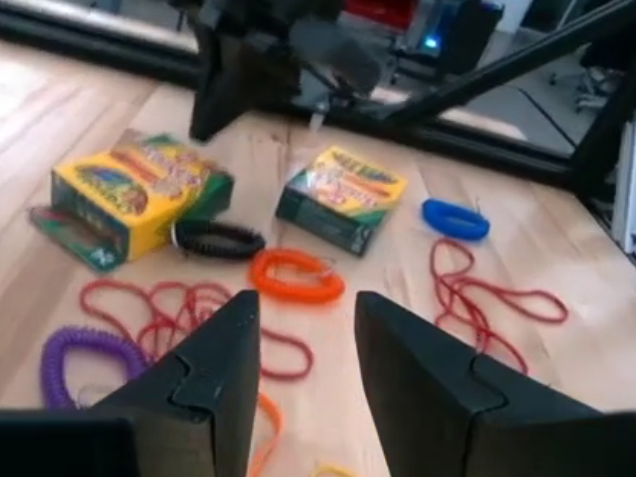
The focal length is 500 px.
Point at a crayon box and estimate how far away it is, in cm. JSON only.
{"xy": [341, 196], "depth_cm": 36.0}
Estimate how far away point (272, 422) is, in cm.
23.0
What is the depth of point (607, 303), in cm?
38.3
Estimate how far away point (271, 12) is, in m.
0.30
